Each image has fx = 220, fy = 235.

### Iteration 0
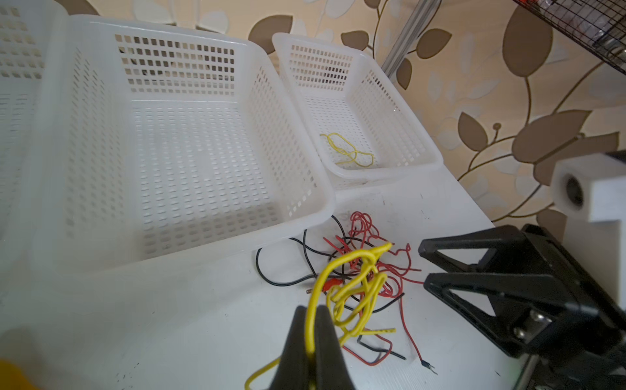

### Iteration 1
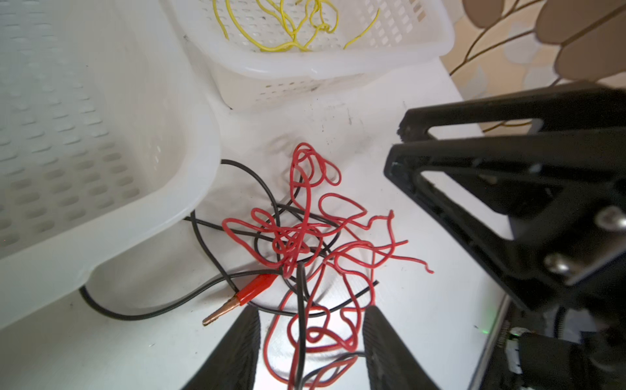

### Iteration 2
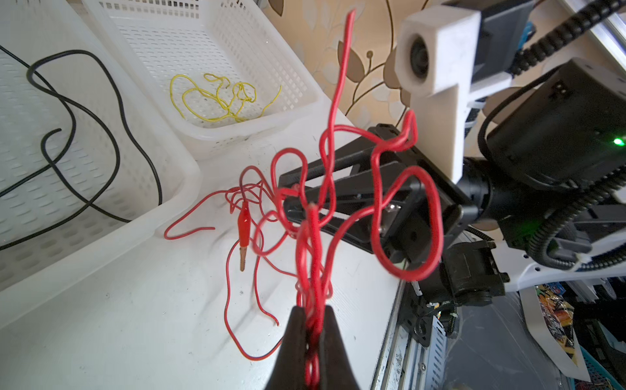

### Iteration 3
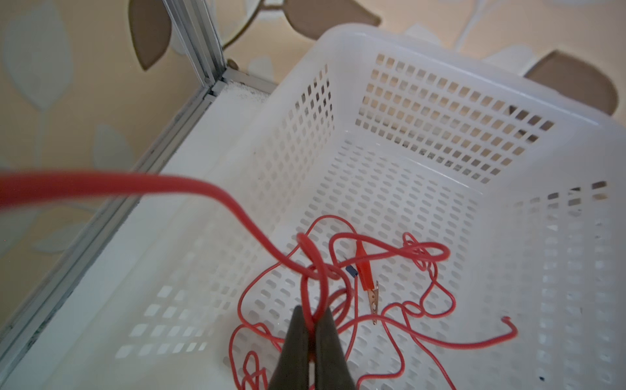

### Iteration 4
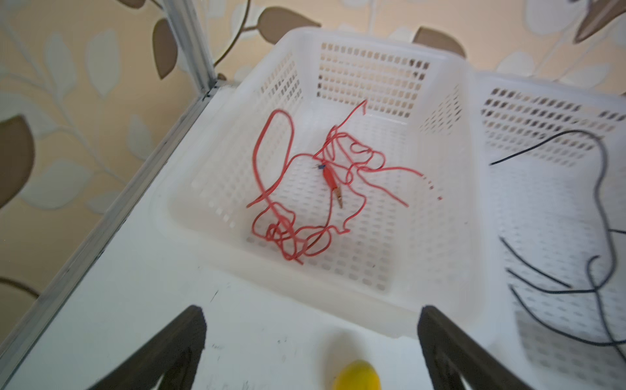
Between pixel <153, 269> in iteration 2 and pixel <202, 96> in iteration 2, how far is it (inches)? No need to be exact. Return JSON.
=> {"answer_in": 11}
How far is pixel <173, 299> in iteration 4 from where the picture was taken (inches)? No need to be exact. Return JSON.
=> {"answer_in": 9}
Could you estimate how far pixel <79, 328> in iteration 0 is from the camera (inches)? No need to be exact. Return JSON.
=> {"answer_in": 8}
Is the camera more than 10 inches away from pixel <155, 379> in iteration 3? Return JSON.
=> {"answer": false}
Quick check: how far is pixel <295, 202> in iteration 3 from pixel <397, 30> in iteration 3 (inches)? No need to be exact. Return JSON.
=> {"answer_in": 8}
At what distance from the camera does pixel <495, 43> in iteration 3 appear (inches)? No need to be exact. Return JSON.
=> {"answer_in": 8}
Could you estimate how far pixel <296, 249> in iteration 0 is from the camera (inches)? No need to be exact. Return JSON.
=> {"answer_in": 13}
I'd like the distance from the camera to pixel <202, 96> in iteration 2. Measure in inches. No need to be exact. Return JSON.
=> {"answer_in": 15}
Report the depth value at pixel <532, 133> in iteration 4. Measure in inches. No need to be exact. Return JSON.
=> {"answer_in": 13}
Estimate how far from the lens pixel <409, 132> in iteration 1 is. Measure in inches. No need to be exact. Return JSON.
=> {"answer_in": 5}
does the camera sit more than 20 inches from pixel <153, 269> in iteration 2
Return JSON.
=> {"answer": false}
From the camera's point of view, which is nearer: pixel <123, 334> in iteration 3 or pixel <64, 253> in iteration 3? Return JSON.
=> {"answer": "pixel <123, 334> in iteration 3"}
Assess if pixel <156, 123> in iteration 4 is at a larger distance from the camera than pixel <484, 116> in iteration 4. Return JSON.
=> {"answer": true}
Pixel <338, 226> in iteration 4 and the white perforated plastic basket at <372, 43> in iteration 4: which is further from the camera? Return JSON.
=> {"answer": "white perforated plastic basket at <372, 43> in iteration 4"}
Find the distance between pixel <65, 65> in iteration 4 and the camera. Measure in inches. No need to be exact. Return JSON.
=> {"answer_in": 10}
